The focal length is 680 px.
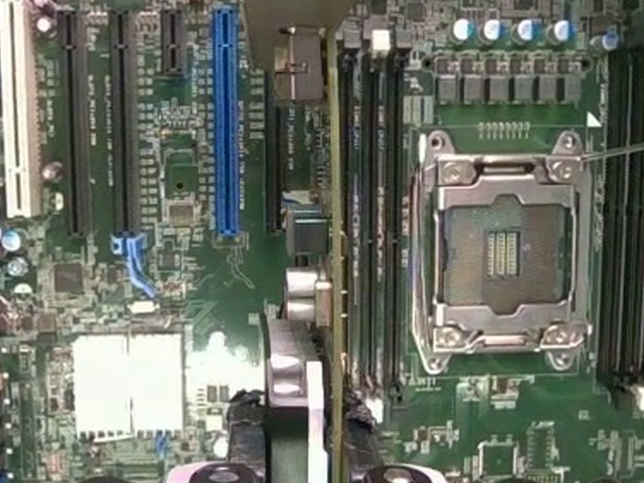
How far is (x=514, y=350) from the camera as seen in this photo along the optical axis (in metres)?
0.295

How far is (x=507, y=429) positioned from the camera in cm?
30.5

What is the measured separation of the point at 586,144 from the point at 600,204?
1.03 inches

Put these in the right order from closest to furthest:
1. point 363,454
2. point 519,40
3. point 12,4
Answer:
1. point 363,454
2. point 12,4
3. point 519,40

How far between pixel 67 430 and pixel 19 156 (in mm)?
118

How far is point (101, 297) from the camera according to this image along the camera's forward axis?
27.6 centimetres

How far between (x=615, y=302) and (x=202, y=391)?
181 millimetres

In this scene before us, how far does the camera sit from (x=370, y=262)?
0.285 meters

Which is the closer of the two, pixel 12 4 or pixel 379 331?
pixel 12 4

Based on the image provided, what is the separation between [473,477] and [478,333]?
0.216ft

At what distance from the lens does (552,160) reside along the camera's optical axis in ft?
0.937

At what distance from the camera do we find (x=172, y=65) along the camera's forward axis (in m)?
0.261

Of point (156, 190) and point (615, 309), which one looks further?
point (615, 309)

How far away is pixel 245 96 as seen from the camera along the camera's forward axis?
10.68 inches

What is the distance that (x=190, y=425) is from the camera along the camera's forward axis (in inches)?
11.33

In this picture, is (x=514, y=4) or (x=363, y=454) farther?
(x=514, y=4)

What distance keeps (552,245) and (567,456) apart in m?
0.095

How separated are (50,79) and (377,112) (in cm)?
13.3

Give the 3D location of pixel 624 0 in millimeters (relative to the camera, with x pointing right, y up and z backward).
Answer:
(124, 100, -284)

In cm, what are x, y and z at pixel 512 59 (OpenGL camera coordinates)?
(7.8, 7.5, -28.1)

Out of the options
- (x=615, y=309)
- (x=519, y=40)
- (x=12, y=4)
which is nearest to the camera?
(x=12, y=4)

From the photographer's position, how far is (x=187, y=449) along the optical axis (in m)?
0.289

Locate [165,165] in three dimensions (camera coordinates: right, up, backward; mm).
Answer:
(-64, 31, -272)
